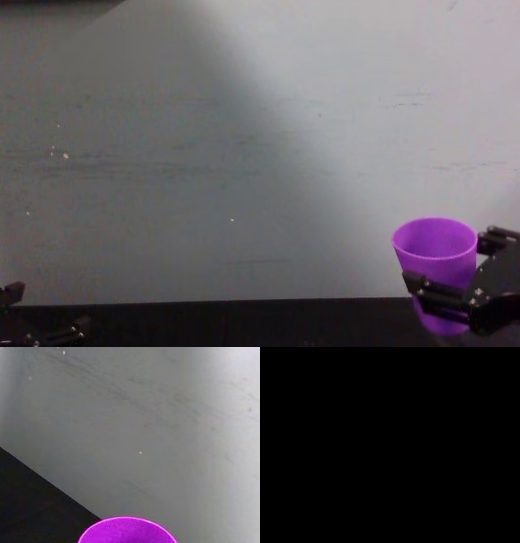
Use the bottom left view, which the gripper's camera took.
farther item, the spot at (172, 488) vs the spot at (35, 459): the spot at (35, 459)
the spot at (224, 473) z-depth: 70 centimetres
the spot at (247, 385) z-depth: 66 centimetres
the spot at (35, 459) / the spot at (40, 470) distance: 4 centimetres
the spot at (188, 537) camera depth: 76 centimetres
